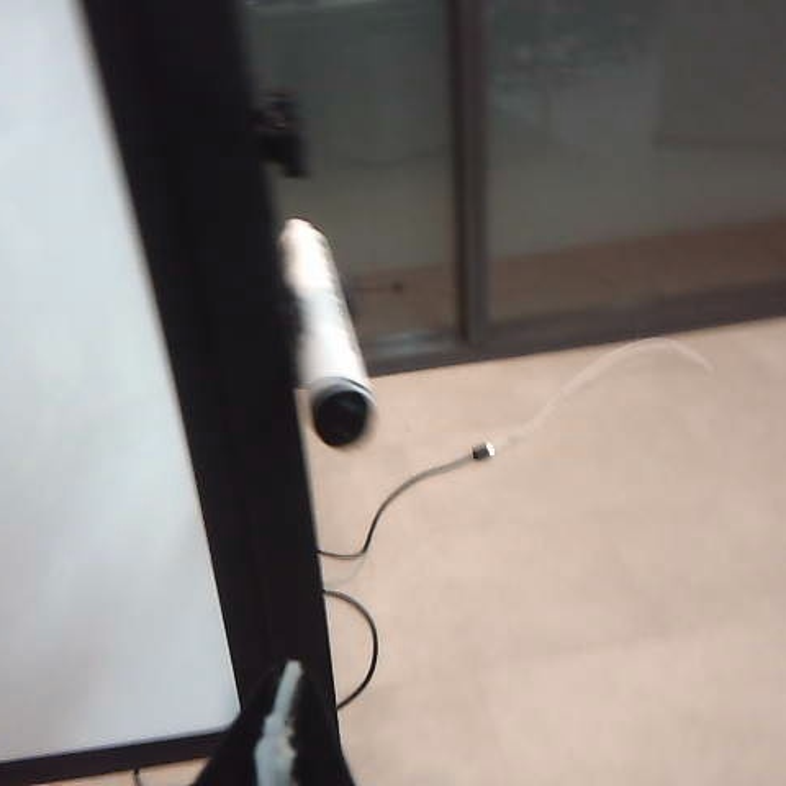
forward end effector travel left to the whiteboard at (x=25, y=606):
11 cm.
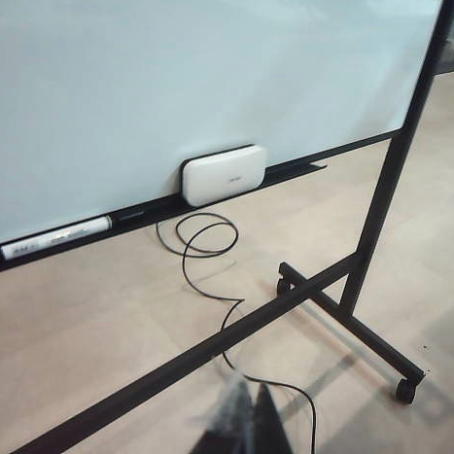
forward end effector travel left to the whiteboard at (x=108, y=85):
38 cm.
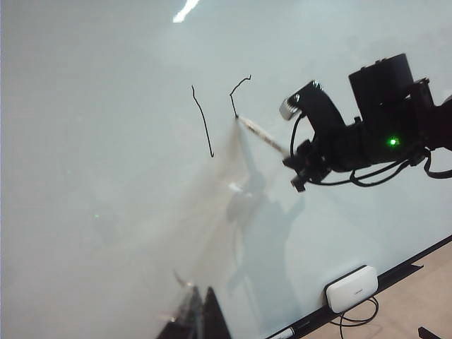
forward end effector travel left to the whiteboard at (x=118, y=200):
35 cm.
